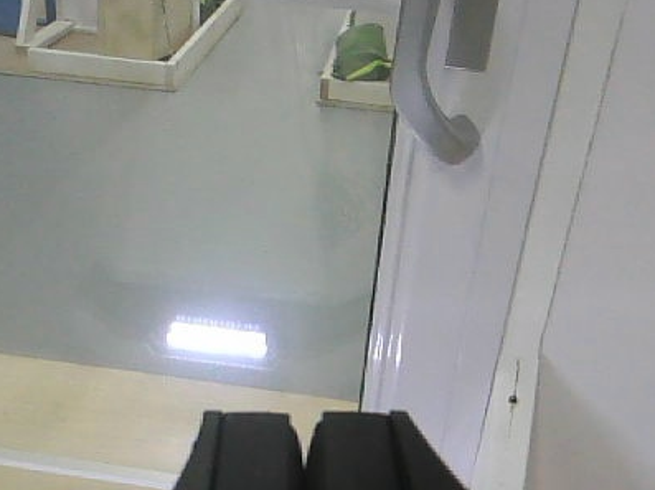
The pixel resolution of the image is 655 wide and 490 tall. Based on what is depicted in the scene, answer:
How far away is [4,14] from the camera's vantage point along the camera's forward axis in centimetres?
57.9

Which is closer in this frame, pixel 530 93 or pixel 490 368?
pixel 530 93

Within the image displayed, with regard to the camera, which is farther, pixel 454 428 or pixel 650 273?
pixel 454 428

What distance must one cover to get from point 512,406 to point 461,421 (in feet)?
0.17

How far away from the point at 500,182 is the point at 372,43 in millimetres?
134

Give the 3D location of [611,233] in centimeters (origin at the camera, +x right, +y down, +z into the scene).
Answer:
(20.9, -0.8, 61.3)

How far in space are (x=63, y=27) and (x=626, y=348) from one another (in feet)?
1.62

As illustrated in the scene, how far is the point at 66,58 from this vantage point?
59.0 centimetres

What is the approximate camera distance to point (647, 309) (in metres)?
0.64

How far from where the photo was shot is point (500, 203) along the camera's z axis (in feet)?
1.95

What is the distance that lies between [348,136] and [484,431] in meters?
0.28

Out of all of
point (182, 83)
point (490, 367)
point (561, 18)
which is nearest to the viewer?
point (561, 18)

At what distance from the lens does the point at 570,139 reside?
57.6 cm

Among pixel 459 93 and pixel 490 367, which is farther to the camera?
pixel 490 367

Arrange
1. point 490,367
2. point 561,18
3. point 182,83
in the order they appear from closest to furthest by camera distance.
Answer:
1. point 561,18
2. point 182,83
3. point 490,367

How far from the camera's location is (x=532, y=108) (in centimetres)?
55.7

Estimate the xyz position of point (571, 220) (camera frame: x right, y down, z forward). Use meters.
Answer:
(0.179, -0.018, 0.610)

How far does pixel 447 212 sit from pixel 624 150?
0.13 m

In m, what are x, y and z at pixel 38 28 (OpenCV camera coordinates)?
(-0.206, -0.154, 0.582)

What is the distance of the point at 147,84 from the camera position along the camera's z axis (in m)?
0.59

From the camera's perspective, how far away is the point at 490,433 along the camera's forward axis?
0.68 meters

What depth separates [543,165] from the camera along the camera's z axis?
0.58 m

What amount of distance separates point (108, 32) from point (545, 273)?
36.8 cm
